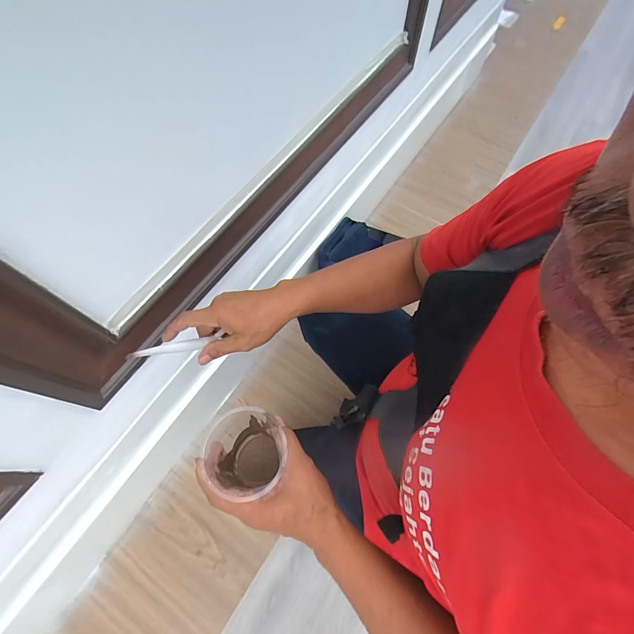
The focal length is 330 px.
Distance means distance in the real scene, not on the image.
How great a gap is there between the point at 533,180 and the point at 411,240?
202 mm

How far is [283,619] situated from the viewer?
0.719 metres

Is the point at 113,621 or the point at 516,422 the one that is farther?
the point at 113,621

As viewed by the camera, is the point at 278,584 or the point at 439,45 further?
the point at 439,45

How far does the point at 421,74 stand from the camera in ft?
3.053

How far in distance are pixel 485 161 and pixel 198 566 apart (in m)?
1.611

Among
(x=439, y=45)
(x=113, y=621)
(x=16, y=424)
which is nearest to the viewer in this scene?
(x=16, y=424)

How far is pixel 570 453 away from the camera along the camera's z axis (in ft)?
0.547

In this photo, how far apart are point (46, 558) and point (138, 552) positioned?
0.208m

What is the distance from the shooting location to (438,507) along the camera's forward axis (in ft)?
0.772

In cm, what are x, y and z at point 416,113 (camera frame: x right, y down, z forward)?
(31.6, -64.7, 106.4)

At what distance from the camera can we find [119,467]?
640 millimetres

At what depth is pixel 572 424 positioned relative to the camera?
169 mm

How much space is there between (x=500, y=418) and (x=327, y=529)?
8.84 inches

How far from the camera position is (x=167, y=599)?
2.405 ft

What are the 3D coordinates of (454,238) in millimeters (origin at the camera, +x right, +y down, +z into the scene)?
(161, -91, 391)

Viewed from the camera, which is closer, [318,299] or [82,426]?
[318,299]

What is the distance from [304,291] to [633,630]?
37.6 centimetres

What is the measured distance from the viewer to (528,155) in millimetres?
1330

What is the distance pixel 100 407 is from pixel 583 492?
56.2cm

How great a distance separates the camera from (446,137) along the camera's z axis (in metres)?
1.335

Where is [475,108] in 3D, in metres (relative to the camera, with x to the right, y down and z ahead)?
(0.673, -0.887, 1.425)

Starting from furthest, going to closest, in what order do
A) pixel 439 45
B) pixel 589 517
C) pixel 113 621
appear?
1. pixel 439 45
2. pixel 113 621
3. pixel 589 517
